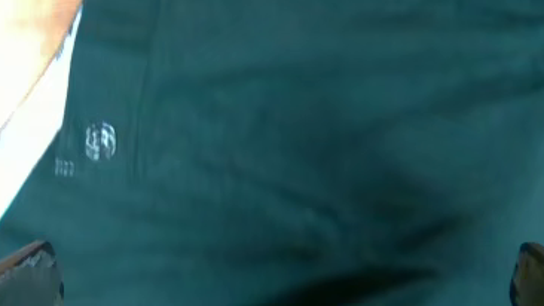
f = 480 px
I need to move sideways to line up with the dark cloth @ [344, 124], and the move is 0.04 m right.
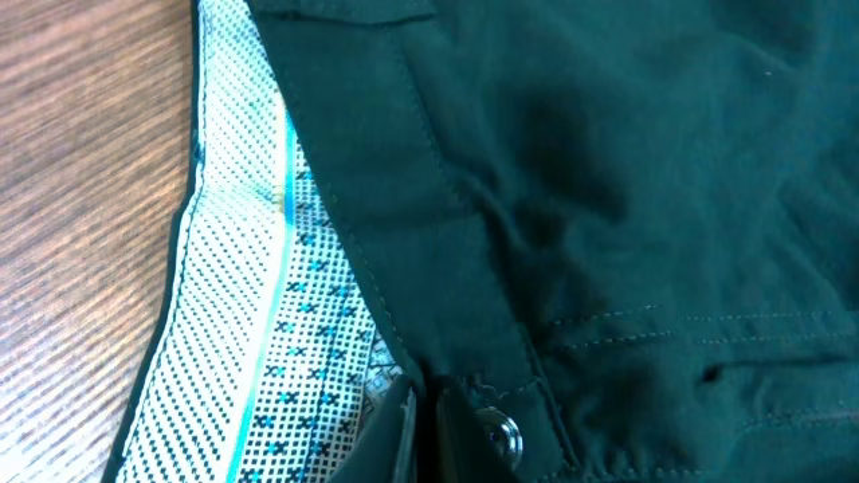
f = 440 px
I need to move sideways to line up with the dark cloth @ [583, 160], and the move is 0.04 m right.
